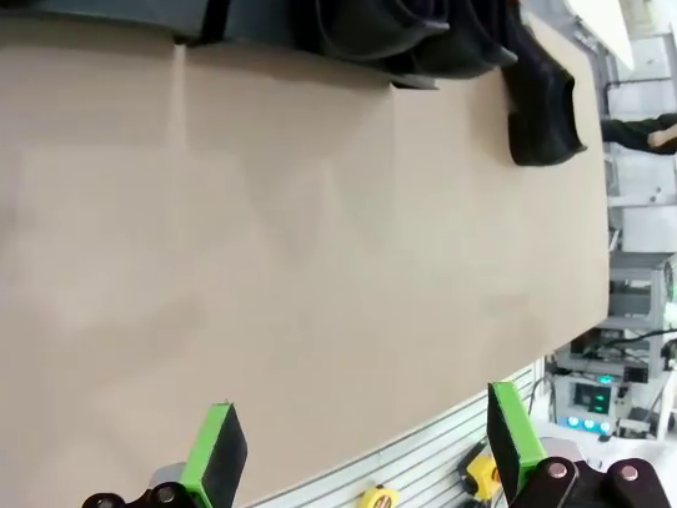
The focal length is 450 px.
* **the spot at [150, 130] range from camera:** 301 mm
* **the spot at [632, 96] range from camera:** 3511 mm
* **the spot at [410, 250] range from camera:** 470 mm
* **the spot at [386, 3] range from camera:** 240 mm
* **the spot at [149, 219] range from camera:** 302 mm
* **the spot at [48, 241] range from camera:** 256 mm
